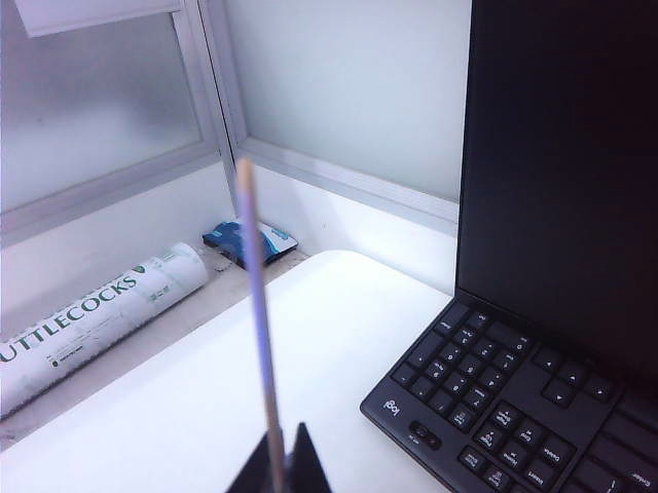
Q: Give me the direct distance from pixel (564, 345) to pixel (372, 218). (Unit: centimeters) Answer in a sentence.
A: I'd say 26.6cm.
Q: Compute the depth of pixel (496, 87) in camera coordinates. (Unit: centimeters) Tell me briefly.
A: Roughly 28.6cm.
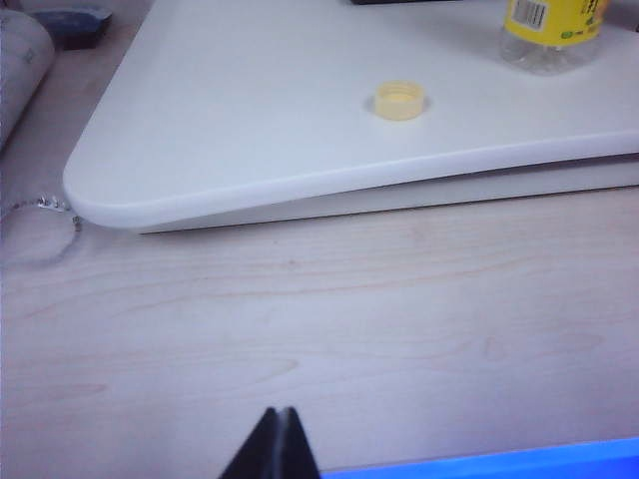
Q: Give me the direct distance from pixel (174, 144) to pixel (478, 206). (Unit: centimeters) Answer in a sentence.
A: I'd say 21.5cm.
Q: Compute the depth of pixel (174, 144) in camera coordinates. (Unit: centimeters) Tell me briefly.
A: Roughly 29.9cm.
